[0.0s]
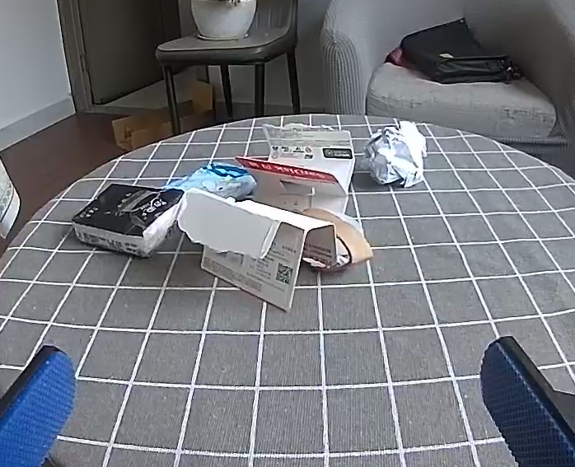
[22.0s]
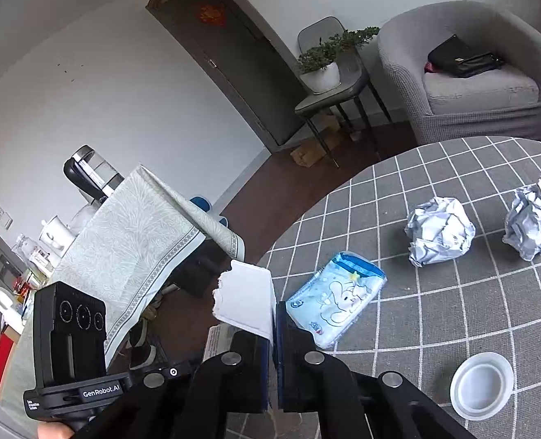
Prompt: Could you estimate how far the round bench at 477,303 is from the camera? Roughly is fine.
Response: About 12 cm.

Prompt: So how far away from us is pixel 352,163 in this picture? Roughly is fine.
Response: About 141 cm.

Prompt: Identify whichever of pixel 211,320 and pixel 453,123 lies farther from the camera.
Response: Pixel 211,320.

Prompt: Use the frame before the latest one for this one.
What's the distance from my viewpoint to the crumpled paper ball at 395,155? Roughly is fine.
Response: About 40 cm.

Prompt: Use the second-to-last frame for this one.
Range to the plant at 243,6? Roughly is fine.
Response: About 153 cm.

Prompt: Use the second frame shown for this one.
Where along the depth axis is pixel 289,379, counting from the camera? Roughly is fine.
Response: About 7 cm.

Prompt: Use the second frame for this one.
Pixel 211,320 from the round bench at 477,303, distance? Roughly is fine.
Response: About 120 cm.

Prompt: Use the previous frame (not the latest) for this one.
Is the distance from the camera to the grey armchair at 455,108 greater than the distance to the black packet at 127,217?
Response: Yes.

